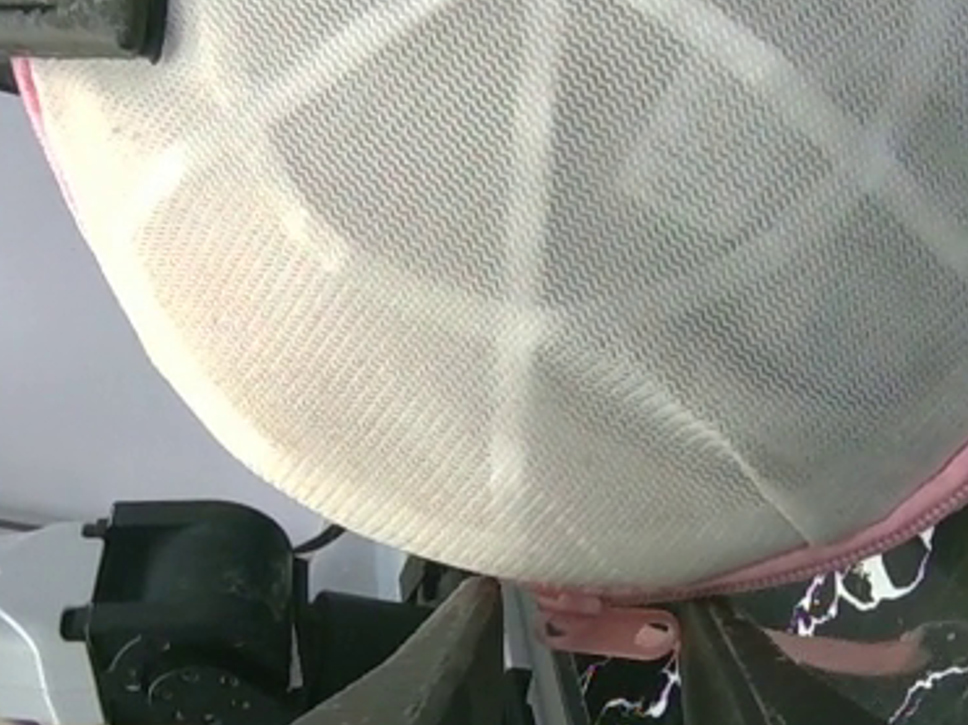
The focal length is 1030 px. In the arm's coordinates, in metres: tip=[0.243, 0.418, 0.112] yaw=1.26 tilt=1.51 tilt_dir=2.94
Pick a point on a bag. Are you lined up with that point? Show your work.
Bag: pixel (630, 215)
Going straight down, the gripper lands at: (585, 600)
Offset right in the picture ≈ 0.050 m
Offset up in the picture ≈ 0.021 m
Picture right, in the arm's axes = (cos(yaw), sin(yaw)) = (cos(1.26), sin(1.26)) = (0.306, 0.952)
Picture up, in the arm's axes = (-sin(yaw), cos(yaw)) = (-0.952, 0.306)
Move = offset right · picture right + offset up · picture up = 0.050 · (0.306, 0.952) + 0.021 · (-0.952, 0.306) = (-0.005, 0.054) m
New position = tip + move = (0.243, 0.418) + (-0.005, 0.054) = (0.238, 0.472) m
Distance to move = √((-0.005)² + 0.054²) = 0.054 m
Lined up (within 0.02 m)? 0.054 ≥ 0.02, so no
